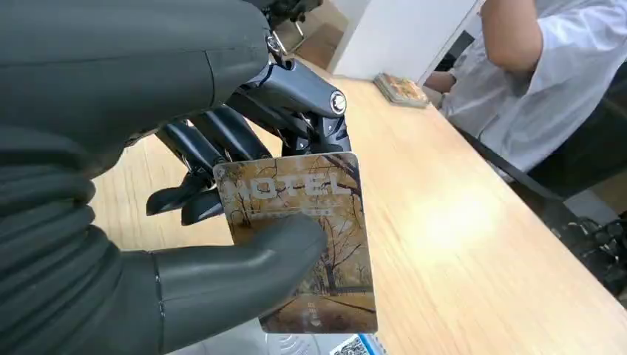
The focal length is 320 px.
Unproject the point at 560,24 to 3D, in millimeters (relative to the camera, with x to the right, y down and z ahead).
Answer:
(436, -280, 566)

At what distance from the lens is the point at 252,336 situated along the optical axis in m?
0.15

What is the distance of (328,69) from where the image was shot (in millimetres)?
466

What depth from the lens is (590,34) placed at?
1.840 feet

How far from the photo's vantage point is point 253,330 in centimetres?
15.1

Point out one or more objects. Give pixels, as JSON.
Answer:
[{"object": "card", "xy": [344, 248]}, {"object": "sensor", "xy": [296, 345]}]

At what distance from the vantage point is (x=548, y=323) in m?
0.28

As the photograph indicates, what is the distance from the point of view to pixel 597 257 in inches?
62.22

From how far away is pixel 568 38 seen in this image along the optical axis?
56.3cm

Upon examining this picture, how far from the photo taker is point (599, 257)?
1578 millimetres
